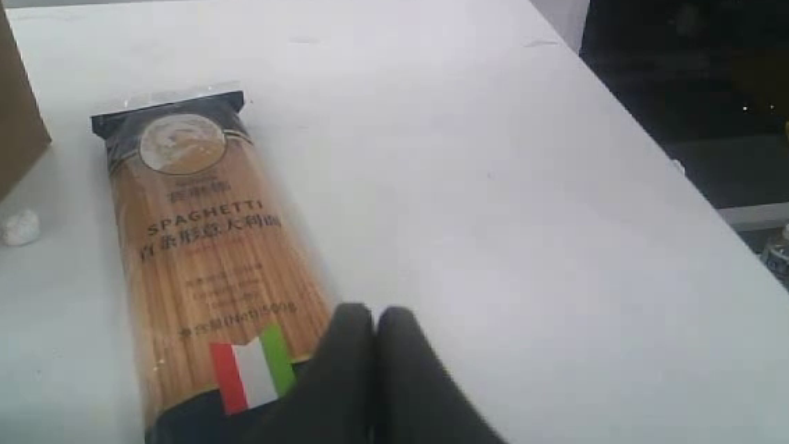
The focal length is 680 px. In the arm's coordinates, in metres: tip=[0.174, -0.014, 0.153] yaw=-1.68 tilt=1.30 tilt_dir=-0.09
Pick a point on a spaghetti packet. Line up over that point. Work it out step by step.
Spaghetti packet: pixel (202, 260)
Where the gripper would land: below the image
Offset right in the image ≈ -0.089 m
Offset up in the image ≈ 0.167 m
Image right, in the arm's axes = (cos(yaw), sin(yaw)) = (cos(-1.68), sin(-1.68)) = (-0.109, -0.994)
Image up, in the arm's axes = (-sin(yaw), cos(yaw)) = (0.994, -0.109)
Move = offset right × image right + offset up × image up = -0.089 × (-0.109, -0.994) + 0.167 × (0.994, -0.109) = (0.176, 0.070) m
New position = tip + move = (0.174, -0.014) + (0.176, 0.070) = (0.350, 0.056) m
Distance to move = √(0.176² + 0.070²) = 0.189 m
Lined up before moving (within 0.02 m)? 0.189 ≥ 0.02, so no
